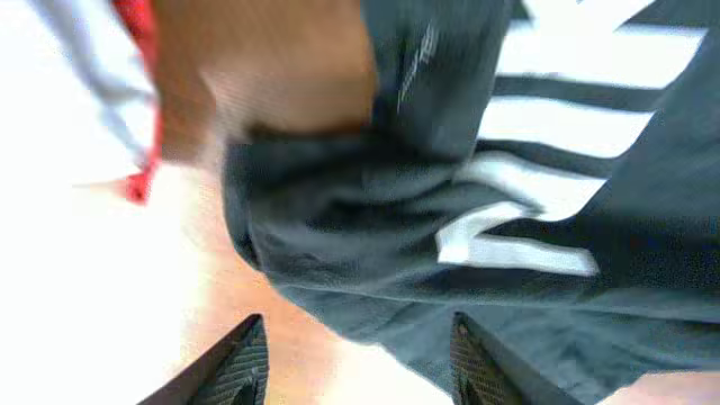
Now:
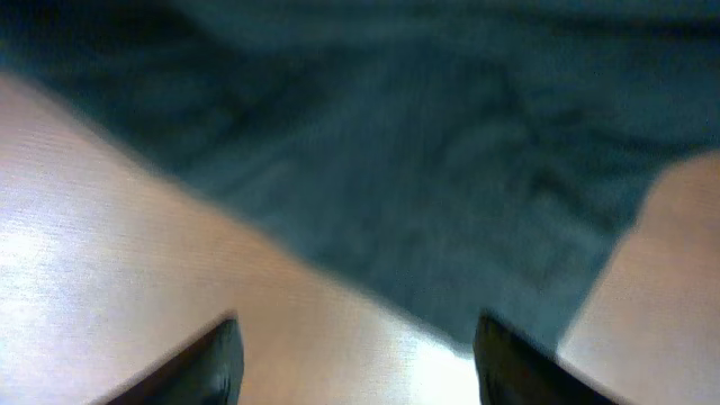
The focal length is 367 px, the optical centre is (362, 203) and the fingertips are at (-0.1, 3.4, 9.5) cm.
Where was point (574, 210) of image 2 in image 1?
[586, 371]
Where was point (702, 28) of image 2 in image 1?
out of view
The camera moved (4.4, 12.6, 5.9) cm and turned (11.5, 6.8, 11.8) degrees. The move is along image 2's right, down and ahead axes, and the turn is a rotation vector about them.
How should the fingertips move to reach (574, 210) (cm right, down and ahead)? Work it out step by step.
Match in image 1: (586, 371)
Lens distortion: small
With the camera's turn undone = (586, 371) rotated by (-11.5, -6.8, -11.8) degrees = (587, 404)
Shift in y = 404 - 210 = 194 px
Pixels from centre = 404 - 203 = 201 px
Depth = (focal length * move down - pixels from centre * move ahead) / shift = (367 * 12.6 - 201 * 5.9) / 194 = (4624.2 - 1185.9) / 194 = 3438.3 / 194 = 17.7 cm
Right of the camera = (x - centre x) * depth / focal length = (574 - 362) * 17.7 / 367 = 10.2 cm
Down from the camera = (y - centre y) * depth / focal length = (210 - 203) * 17.7 / 367 = 0.3 cm
From the fingertips = (right, down, depth) - fingertips = (10.2, 0.3, 17.7) - (-0.1, 3.4, 9.5) = (10.3, -3.1, 8.2) cm
Between the fingers? no
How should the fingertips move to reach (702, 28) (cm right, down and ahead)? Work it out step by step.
Match in image 1: out of view, so can't triangulate
Depth by eye ~ 15.4 cm
Right of the camera ~ 14.5 cm
Down from the camera ~ -7.4 cm
From the fingertips = (right, down, depth) - fingertips = (14.5, -7.4, 15.4) - (-0.1, 3.4, 9.5) = (14.6, -10.8, 5.9) cm
Between the fingers? no
